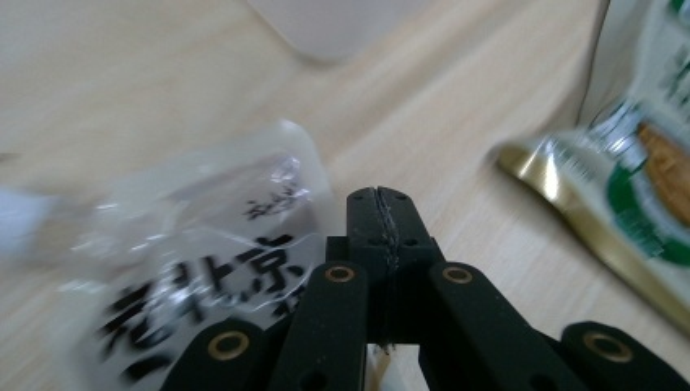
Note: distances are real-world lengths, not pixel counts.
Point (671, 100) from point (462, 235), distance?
11.2 cm
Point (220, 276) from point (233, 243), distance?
1.1 cm
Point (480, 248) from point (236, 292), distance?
9.0 cm
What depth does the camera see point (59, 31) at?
13.1 cm
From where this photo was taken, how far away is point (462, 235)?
13.5 cm
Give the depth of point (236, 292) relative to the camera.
11.7 cm
